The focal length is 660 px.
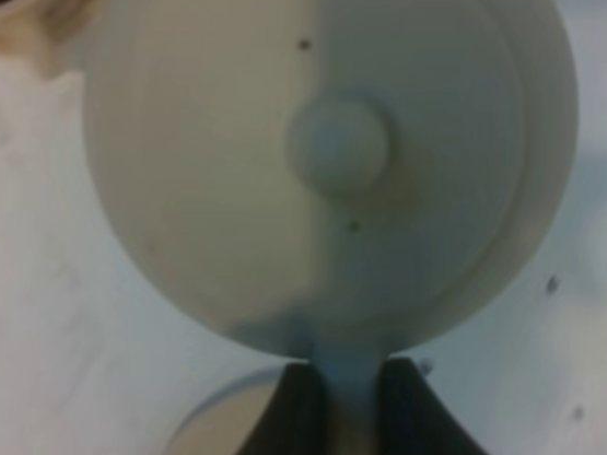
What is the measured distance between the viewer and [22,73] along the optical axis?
9.16 inches

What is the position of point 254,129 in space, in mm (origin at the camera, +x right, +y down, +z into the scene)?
(-11, -23, 155)

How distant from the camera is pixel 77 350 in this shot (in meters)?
0.256

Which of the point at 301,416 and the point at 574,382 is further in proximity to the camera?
the point at 574,382

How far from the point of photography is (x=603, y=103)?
30.3 centimetres

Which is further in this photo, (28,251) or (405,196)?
(28,251)

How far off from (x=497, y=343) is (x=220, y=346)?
0.442 feet

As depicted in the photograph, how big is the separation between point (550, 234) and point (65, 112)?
21.7 cm

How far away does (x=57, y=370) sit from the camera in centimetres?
25.6

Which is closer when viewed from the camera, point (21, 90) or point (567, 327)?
point (21, 90)

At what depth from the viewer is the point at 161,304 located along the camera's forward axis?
0.863 feet

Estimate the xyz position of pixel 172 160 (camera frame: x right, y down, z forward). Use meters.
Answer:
(-0.031, -0.016, 0.157)

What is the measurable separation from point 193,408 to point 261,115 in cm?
15.8

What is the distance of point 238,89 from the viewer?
15.3cm

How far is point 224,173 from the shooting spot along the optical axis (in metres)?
0.157

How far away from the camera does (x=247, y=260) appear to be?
0.524ft

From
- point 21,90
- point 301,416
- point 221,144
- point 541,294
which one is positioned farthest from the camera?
point 541,294

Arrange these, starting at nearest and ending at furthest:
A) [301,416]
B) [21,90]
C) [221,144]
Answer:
[301,416]
[221,144]
[21,90]

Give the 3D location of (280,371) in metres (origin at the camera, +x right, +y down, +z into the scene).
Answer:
(-0.010, 0.060, 0.281)

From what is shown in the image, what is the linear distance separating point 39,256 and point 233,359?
0.277ft

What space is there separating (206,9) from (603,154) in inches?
8.92

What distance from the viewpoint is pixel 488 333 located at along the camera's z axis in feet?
1.035

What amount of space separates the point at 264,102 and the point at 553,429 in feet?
0.868
